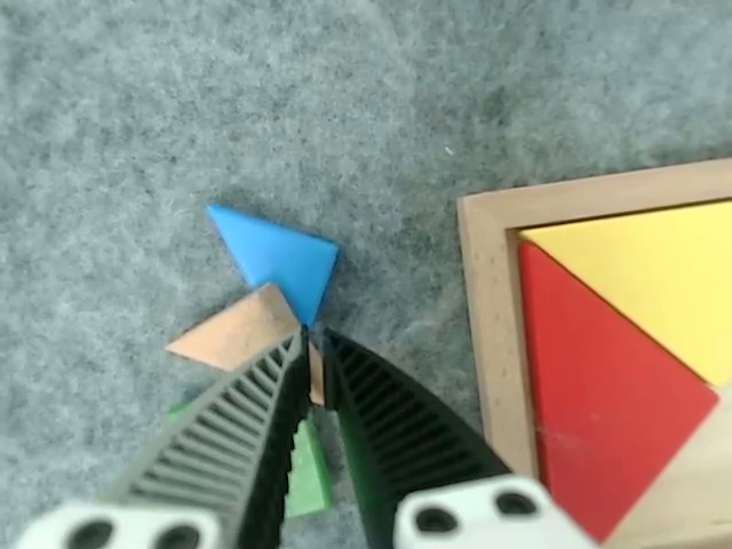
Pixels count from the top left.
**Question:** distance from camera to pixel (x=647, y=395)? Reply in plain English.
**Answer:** The estimated depth of pixel (x=647, y=395) from the camera is 13.5 cm.

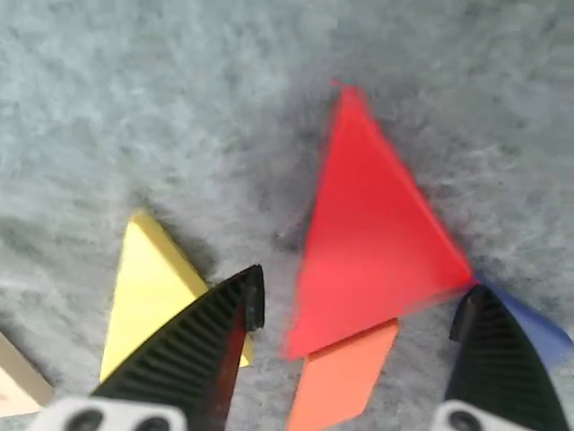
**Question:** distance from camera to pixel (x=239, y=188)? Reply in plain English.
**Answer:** The estimated depth of pixel (x=239, y=188) from the camera is 11.4 cm.

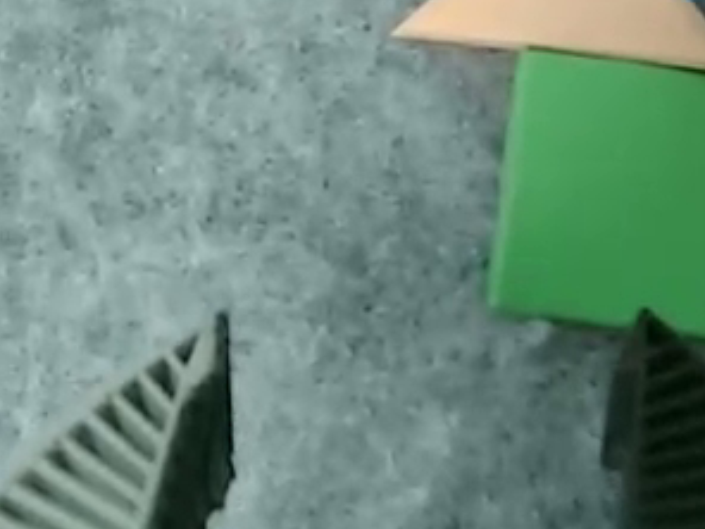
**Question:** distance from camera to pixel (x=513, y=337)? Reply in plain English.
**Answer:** The estimated depth of pixel (x=513, y=337) from the camera is 14.2 cm.

